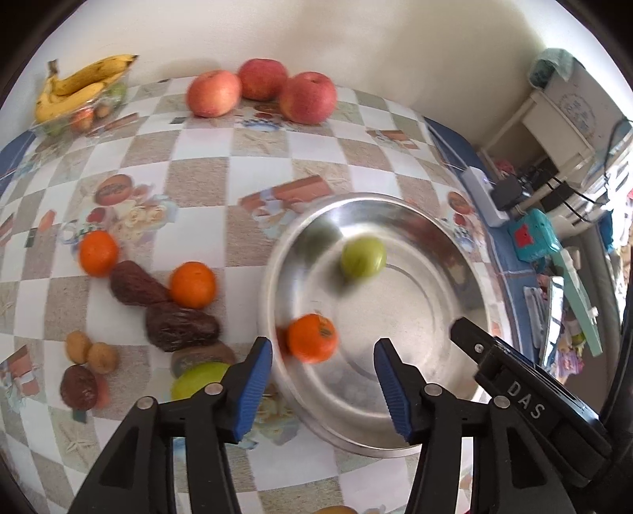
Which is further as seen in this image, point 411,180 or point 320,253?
point 411,180

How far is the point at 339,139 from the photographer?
0.280 m

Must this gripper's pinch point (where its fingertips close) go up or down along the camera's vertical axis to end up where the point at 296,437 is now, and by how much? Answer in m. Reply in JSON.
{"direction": "down", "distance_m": 0.085}

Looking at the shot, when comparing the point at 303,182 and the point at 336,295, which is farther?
the point at 303,182

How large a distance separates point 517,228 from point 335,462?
471 millimetres

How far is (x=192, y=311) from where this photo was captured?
14.3cm

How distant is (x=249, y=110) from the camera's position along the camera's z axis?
0.266 m

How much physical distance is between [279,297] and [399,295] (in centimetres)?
11.9

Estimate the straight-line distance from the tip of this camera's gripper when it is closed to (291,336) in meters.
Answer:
0.036

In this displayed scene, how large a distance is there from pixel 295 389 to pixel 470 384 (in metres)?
0.169

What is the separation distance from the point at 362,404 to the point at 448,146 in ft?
1.565

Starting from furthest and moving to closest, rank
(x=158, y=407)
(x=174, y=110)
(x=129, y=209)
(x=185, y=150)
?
(x=174, y=110), (x=185, y=150), (x=129, y=209), (x=158, y=407)

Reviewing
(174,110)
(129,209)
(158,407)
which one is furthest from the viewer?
(174,110)

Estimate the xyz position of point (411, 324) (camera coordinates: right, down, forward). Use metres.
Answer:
(0.086, 0.044, 0.218)

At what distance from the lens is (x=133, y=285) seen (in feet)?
0.436

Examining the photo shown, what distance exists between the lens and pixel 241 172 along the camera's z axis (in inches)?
8.51

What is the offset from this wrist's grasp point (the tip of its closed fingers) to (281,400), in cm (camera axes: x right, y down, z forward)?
(-2.8, 5.6, 3.2)

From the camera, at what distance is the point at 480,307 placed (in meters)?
0.219

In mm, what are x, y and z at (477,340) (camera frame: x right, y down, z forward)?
(98, 39, 125)

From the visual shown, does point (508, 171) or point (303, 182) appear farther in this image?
point (508, 171)

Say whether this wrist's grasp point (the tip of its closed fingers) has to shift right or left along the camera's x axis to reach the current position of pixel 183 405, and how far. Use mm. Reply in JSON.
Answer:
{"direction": "left", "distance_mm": 49}

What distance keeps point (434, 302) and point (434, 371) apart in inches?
2.85

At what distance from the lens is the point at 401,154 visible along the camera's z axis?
12.16 inches

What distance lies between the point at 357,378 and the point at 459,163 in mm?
435

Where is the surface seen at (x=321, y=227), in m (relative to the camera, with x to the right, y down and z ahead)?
(0.000, -0.042, 0.200)

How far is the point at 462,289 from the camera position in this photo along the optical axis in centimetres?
23.5

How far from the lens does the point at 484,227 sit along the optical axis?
1.013 ft
